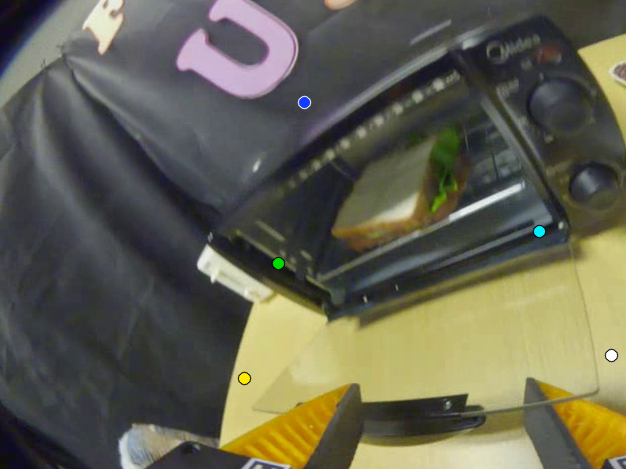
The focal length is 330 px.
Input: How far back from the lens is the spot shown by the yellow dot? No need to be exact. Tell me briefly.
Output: 52 cm or so.
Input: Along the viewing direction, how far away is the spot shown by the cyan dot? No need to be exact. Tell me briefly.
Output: Maybe 20 cm.
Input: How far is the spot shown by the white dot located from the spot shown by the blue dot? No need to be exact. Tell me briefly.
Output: 73 cm or so.
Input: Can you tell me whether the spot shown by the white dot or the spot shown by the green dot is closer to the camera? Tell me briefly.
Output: Closer: the spot shown by the white dot
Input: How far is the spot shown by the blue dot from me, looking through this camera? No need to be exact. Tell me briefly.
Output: Roughly 68 cm.
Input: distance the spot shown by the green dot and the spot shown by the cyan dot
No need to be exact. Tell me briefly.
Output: About 22 cm, straight-line.
